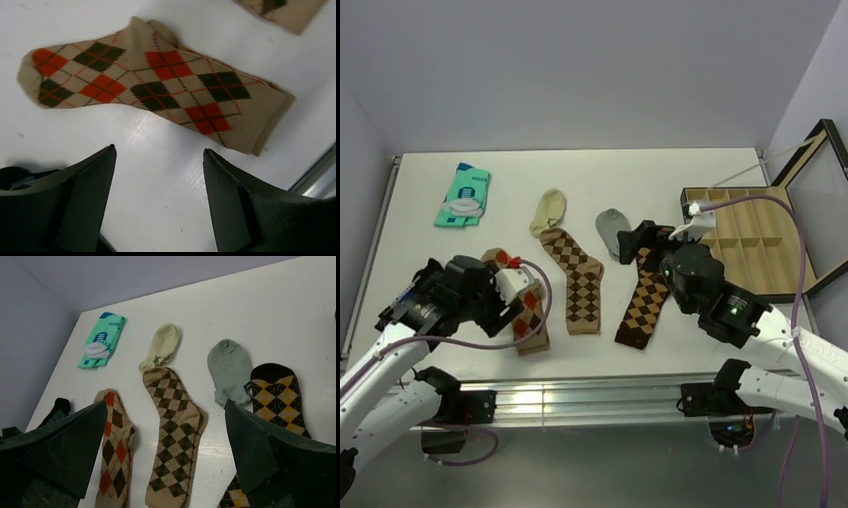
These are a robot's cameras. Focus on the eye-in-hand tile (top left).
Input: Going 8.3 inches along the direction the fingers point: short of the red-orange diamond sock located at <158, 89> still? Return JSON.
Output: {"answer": false}
